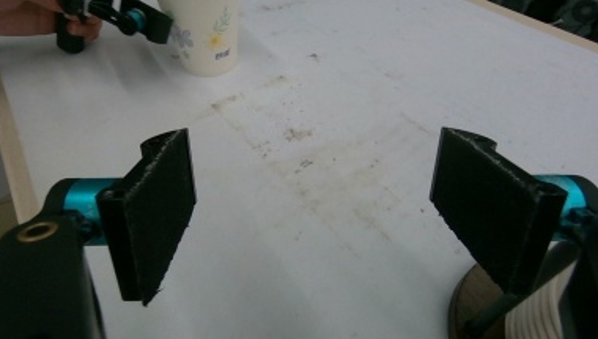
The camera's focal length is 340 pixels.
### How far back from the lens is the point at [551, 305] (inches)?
5.5

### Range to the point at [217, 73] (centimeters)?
31.4

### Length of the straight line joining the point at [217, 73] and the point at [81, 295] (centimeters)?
28.8

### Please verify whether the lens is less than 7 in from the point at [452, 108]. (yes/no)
No

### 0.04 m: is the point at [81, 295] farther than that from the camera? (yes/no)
Yes

